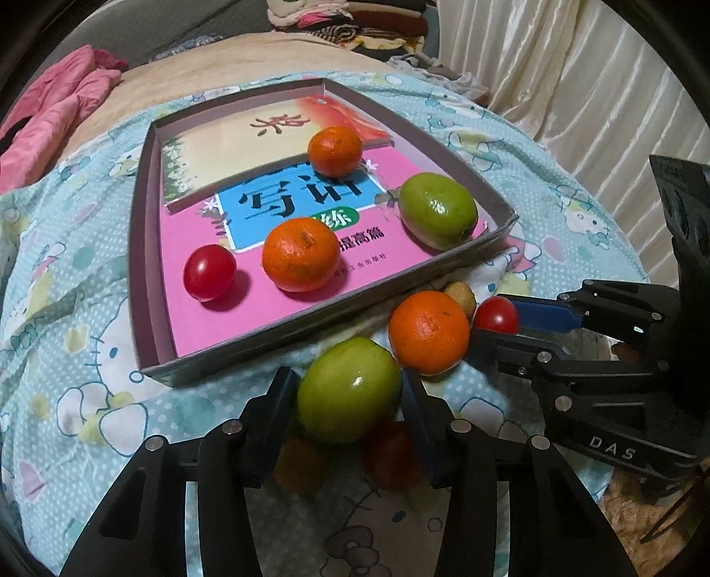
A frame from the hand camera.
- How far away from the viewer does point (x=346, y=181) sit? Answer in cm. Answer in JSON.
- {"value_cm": 19.1}
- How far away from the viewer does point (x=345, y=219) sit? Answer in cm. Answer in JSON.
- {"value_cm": 17.0}
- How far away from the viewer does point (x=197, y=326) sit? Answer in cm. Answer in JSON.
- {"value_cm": 12.5}
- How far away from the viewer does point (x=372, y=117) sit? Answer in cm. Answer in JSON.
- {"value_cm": 23.4}
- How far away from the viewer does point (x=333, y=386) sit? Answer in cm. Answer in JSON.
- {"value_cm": 10.0}
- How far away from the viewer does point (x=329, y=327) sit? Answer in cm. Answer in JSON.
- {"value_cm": 12.7}
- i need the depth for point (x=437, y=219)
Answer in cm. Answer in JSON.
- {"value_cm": 14.0}
